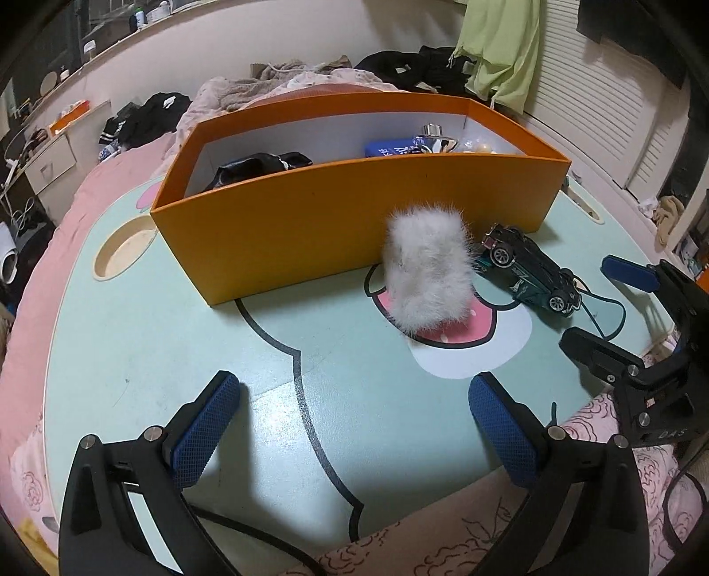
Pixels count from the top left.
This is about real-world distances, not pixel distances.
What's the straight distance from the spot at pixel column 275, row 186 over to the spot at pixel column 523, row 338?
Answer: 5.5 in.
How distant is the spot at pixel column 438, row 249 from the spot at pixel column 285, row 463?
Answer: 4.3 in.
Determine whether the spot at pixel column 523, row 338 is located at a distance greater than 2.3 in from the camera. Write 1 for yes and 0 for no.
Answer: 1
